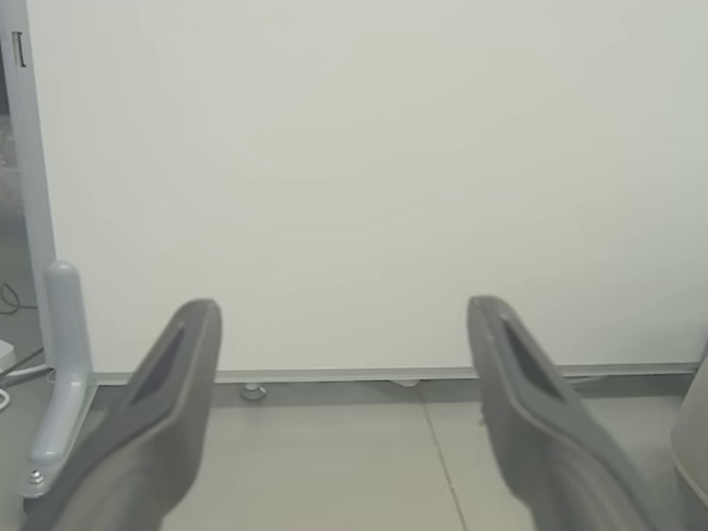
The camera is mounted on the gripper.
pixel (480, 89) compared to pixel (365, 421), nearer: Pixel (480, 89)
range to pixel (177, 124): 65.8 centimeters
depth order pixel (390, 61) vs pixel (421, 439) - farther: Pixel (421, 439)
distance from camera to pixel (388, 189): 73.8 centimeters
